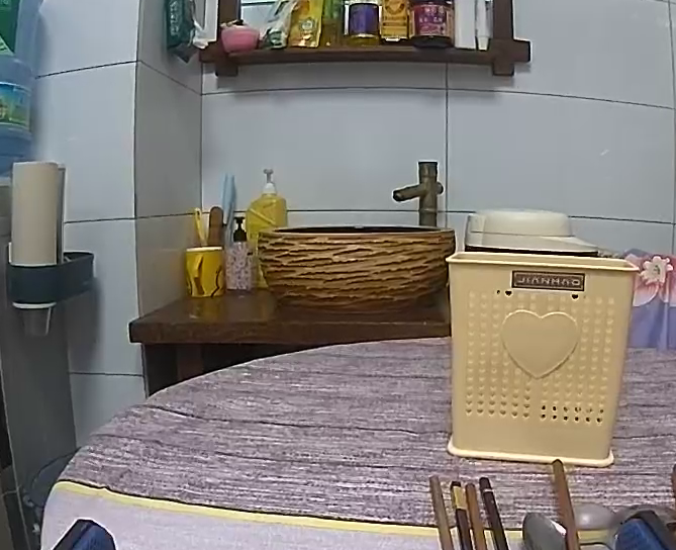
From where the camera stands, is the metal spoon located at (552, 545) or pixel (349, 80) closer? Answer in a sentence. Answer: The metal spoon located at (552, 545) is nearer.
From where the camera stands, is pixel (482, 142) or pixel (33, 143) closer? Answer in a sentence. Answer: Pixel (33, 143) is nearer.
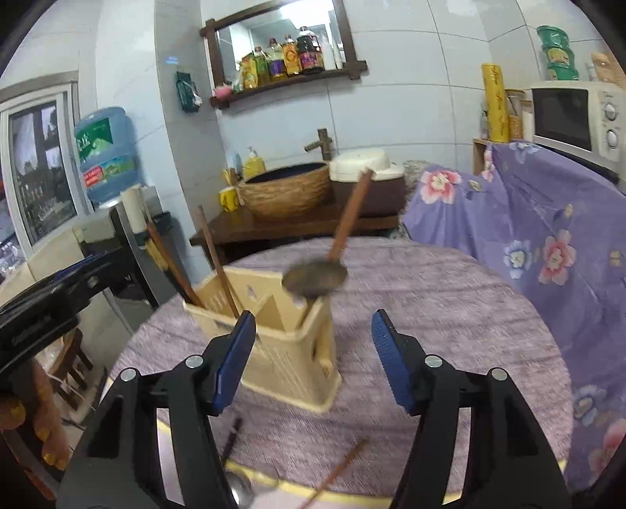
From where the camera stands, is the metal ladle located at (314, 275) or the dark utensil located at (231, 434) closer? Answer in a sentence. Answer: The metal ladle is nearer.
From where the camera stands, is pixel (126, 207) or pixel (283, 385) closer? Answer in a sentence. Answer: Pixel (283, 385) is nearer.
